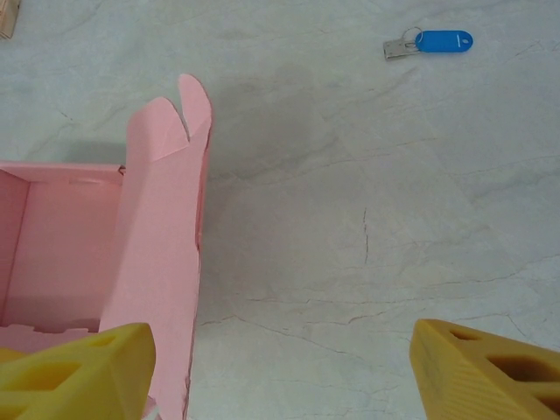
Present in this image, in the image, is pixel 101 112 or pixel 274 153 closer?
pixel 274 153

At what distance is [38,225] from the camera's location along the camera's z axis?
12.03 inches

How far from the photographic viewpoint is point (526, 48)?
0.958ft

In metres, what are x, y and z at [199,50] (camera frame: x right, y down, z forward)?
(-0.077, -0.163, 0.347)

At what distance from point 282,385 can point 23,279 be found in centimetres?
24.2

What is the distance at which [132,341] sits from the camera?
8.2 cm

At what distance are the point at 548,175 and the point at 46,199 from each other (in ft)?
1.39

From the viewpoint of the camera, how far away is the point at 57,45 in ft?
1.25

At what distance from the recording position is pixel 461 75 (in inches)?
11.62

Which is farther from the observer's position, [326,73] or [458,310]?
[326,73]

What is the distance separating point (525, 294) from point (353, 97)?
0.21 meters

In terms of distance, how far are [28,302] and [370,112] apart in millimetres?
340

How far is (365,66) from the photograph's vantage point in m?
0.31

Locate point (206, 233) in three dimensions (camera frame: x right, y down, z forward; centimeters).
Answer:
(-6.0, 1.9, 29.7)

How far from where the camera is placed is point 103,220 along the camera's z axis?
0.30m

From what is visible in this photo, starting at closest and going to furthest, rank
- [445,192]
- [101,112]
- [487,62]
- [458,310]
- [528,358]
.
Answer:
[528,358] < [458,310] < [445,192] < [487,62] < [101,112]

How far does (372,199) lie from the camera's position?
0.28m
